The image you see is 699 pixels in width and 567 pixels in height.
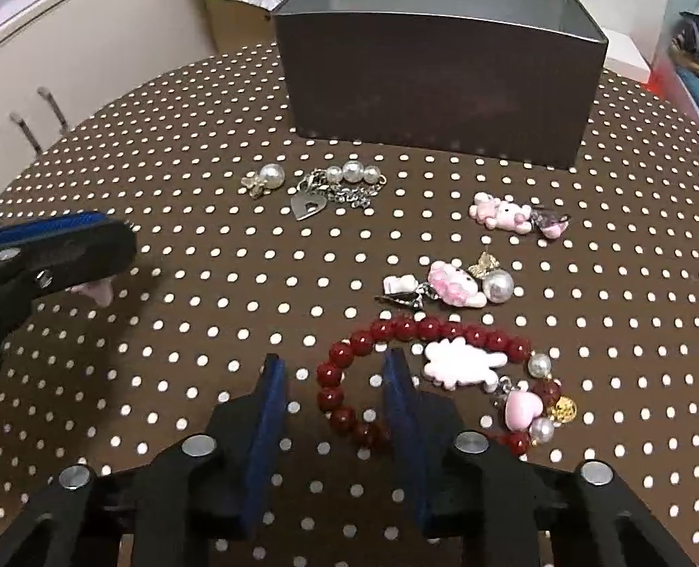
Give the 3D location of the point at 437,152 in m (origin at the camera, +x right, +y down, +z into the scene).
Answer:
(0.042, -0.061, 0.187)

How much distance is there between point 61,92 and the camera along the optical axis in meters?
0.549

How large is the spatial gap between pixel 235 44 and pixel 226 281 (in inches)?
36.25

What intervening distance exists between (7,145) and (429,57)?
693 millimetres

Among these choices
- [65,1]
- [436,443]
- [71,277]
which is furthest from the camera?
[65,1]

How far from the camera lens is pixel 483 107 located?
16.3 cm

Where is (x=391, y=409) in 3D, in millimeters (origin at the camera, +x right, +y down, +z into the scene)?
(11, 33, 104)

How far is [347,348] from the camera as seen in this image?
0.427 feet

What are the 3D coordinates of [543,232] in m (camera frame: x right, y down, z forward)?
(0.077, -0.020, 0.151)

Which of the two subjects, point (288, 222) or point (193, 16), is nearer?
point (288, 222)

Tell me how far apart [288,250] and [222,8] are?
90.1 cm

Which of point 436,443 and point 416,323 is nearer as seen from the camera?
point 436,443

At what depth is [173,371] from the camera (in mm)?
135

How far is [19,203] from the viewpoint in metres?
0.204

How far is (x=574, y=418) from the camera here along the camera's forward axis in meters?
0.114

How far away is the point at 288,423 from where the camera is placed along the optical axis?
4.84 inches

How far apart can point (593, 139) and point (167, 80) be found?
28.7 cm

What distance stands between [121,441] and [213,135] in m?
0.167

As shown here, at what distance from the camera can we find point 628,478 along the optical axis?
100 millimetres

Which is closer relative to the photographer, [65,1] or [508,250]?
[508,250]

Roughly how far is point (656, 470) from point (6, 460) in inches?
9.41

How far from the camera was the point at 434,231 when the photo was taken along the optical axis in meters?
0.161

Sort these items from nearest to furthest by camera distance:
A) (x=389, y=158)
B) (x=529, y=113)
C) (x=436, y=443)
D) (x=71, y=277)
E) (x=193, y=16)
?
(x=436, y=443) < (x=71, y=277) < (x=529, y=113) < (x=389, y=158) < (x=193, y=16)
